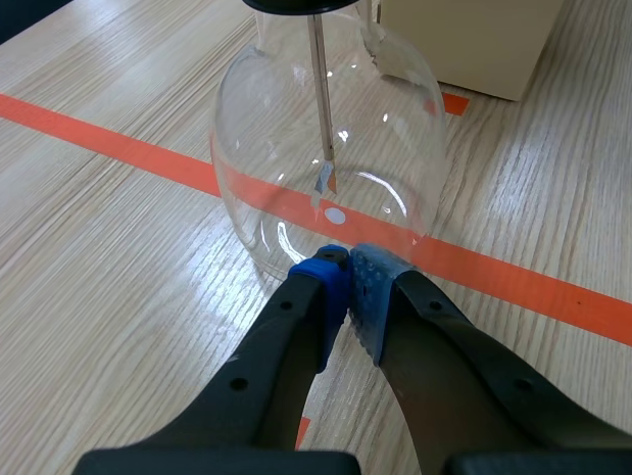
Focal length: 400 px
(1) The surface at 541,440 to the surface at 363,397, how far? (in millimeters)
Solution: 96 millimeters.
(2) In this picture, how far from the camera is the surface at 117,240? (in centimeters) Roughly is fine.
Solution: 21 centimeters.
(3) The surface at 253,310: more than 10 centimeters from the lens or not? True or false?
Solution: True.
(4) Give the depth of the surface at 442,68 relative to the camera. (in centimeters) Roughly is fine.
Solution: 25 centimeters.
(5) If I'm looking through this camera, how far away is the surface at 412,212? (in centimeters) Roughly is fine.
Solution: 19 centimeters.
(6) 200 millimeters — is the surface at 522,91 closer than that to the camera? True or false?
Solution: False.
